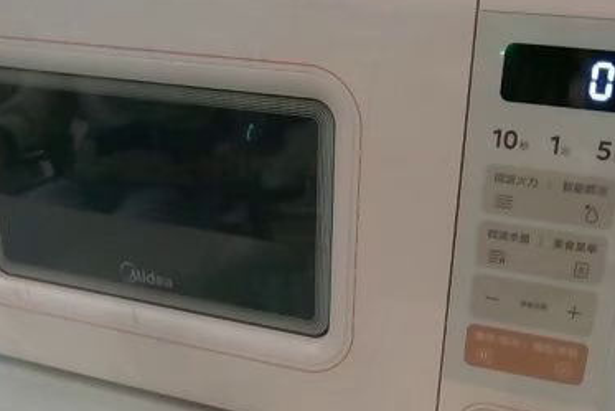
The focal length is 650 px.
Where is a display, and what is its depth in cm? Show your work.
Pixel: (589, 80)
Edges: (564, 106), (569, 49)
Span in the image = sqrt((569 - 564)^2 + (106 - 49)^2) = 57 px
True span ≈ 2.3 cm
Distance = focal length * true span / span in the image = 650 * 2.3 / 57 = 26.2 cm
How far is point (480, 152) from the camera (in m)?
0.290
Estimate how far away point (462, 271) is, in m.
0.312
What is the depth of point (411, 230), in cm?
31.3
